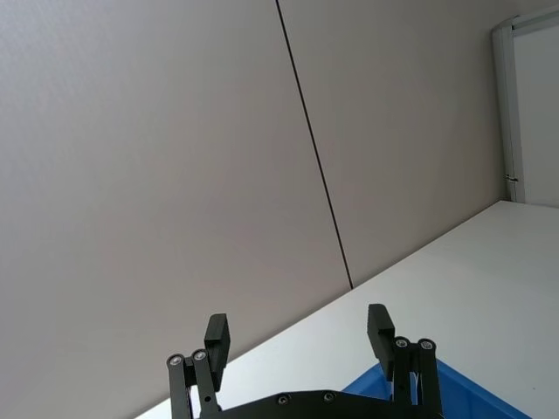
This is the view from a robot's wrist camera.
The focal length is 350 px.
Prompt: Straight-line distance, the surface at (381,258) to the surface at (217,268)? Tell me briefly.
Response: Just about 12.1 in.

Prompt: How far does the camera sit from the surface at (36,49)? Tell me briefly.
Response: Estimated at 14.4 in.

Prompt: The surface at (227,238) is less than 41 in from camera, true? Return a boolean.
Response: true

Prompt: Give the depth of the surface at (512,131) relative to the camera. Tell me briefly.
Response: Depth: 26.1 in.

